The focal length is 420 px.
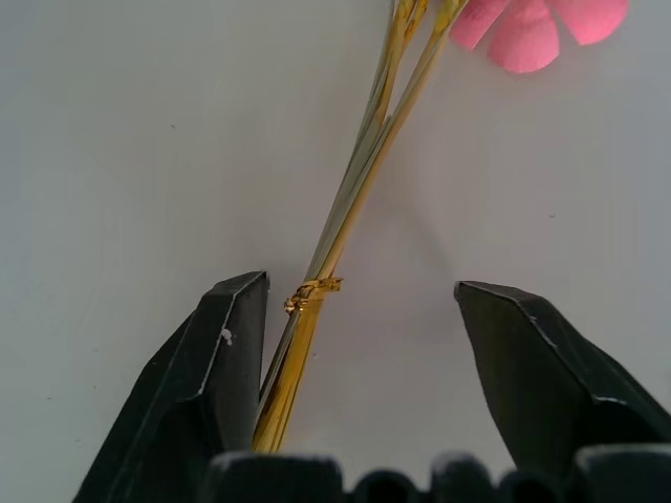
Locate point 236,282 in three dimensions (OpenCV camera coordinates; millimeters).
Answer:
(-20, 7, 89)

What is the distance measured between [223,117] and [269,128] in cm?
1.4

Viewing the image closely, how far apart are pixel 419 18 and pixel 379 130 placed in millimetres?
33

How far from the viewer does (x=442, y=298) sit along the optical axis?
11.4 centimetres

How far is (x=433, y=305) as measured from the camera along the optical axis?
0.369 feet

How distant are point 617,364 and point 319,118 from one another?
0.095 m

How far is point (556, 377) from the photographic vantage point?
0.066 metres

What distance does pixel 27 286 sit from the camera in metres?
0.115

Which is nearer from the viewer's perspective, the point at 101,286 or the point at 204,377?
the point at 204,377

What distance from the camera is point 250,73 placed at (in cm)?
12.7

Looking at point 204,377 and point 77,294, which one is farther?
point 77,294

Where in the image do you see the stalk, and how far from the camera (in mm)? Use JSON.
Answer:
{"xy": [346, 210], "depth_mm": 113}

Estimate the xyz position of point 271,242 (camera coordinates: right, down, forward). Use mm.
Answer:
(-17, -2, 116)

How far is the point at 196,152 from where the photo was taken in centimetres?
12.2

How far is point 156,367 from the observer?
6.4cm

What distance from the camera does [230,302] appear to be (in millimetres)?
75

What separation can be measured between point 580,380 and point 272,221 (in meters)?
0.082
